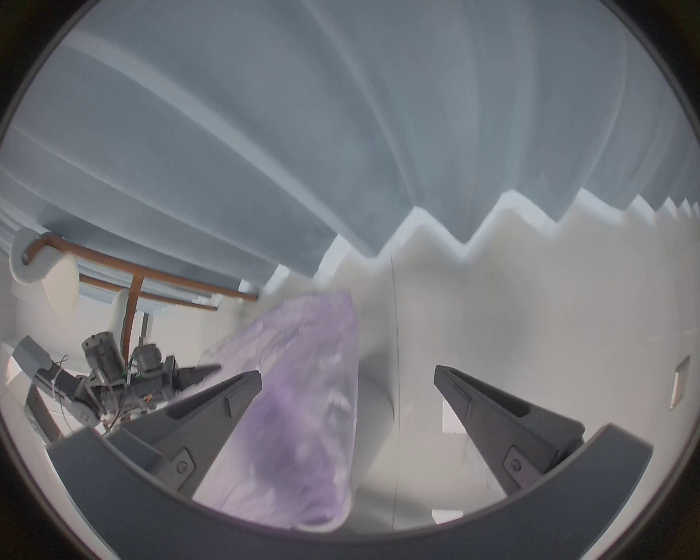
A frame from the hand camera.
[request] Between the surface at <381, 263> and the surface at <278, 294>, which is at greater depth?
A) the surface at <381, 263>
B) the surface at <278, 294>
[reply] B
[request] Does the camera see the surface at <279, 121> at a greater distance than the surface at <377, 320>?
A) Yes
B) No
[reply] B
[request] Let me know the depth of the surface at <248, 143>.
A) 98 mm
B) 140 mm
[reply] B
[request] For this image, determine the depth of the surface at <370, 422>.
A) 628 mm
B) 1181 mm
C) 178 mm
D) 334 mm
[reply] D
